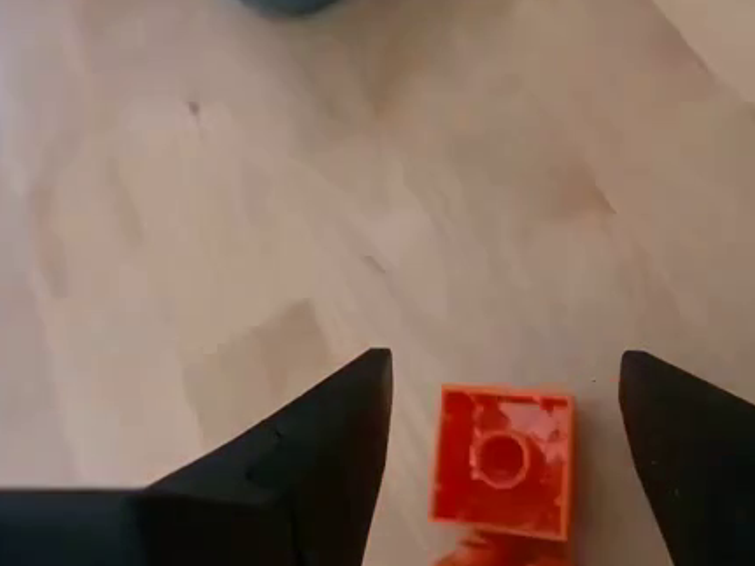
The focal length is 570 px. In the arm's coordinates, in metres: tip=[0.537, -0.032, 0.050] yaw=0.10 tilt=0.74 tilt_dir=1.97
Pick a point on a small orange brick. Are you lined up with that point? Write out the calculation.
Small orange brick: at (501, 461)
Going straight down, the gripper lands at: (530, 399)
Offset right in the image ≈ -0.007 m
Offset up in the image ≈ -0.013 m
Image right, in the arm's axes = (cos(yaw), sin(yaw)) = (cos(0.10), sin(0.10)) = (0.995, 0.100)
Image up, in the arm's axes = (-sin(yaw), cos(yaw)) = (-0.100, 0.995)
Move = offset right · image right + offset up · image up = -0.007 · (0.995, 0.100) + (-0.013) · (-0.100, 0.995) = (-0.006, -0.014) m
New position = tip + move = (0.537, -0.032) + (-0.006, -0.014) = (0.531, -0.046) m
Distance to move = √((-0.006)² + (-0.014)²) = 0.015 m
Lined up (within 0.02 m)? 0.015 < 0.02, so yes
